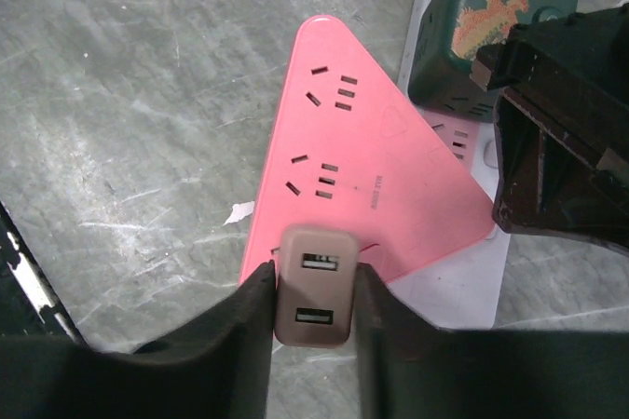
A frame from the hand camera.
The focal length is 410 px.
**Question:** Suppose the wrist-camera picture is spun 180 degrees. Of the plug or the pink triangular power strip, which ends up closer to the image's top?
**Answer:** the plug

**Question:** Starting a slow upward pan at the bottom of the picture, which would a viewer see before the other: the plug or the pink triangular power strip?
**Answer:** the plug

